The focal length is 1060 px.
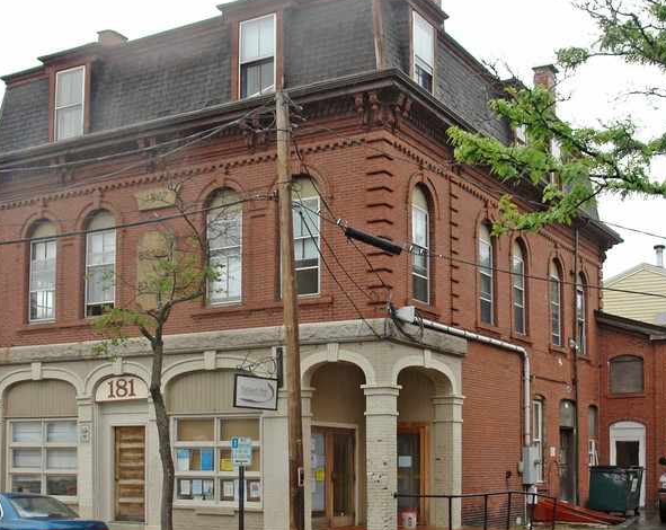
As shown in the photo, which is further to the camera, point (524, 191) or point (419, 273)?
point (524, 191)

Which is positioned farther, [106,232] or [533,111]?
[106,232]

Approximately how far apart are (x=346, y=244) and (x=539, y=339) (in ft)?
29.3

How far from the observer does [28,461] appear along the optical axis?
76.5 feet

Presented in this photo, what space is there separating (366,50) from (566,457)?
14338 mm

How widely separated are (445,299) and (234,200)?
15.4 feet

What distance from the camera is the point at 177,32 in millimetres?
22669

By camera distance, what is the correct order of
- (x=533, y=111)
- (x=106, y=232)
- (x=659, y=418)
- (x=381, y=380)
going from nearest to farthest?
(x=533, y=111)
(x=381, y=380)
(x=106, y=232)
(x=659, y=418)

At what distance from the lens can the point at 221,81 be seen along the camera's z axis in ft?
70.3

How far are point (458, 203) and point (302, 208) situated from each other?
12.7ft

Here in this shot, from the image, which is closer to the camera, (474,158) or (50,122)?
(474,158)

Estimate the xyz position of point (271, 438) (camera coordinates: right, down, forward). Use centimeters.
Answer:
(-116, 324, 1977)

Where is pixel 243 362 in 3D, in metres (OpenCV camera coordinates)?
(-1.71, 1.87, 20.20)

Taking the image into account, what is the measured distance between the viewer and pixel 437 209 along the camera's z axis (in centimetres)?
2144

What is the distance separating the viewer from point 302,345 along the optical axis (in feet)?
64.0

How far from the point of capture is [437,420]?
21.1 m

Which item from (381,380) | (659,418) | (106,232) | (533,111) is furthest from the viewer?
(659,418)

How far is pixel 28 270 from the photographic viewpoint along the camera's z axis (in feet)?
78.2

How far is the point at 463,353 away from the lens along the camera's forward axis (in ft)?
70.9

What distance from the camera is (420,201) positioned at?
834 inches

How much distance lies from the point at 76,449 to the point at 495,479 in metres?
9.10

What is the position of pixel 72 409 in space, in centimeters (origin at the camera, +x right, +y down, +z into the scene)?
(-564, 314, 2267)

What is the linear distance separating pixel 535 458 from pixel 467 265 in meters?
4.93
